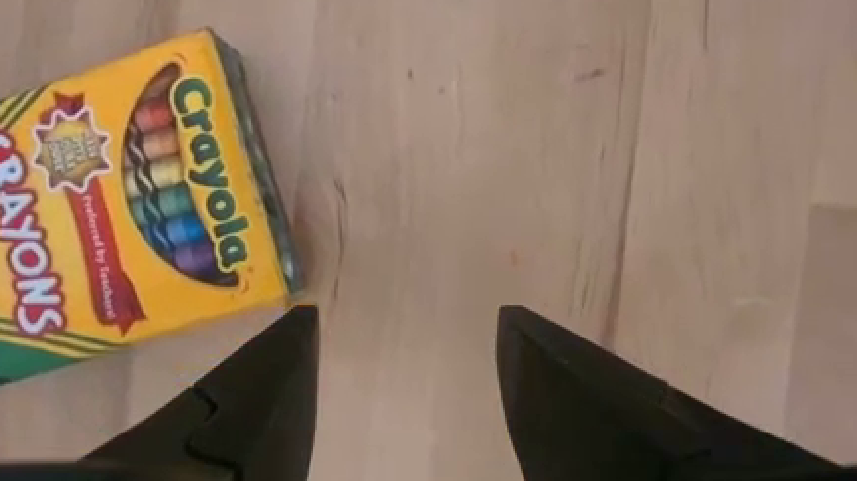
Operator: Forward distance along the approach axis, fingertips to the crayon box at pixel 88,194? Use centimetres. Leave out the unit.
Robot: 6.1
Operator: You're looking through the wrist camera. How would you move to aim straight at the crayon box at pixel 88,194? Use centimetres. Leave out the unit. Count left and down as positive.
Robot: [+8.0, -0.4]
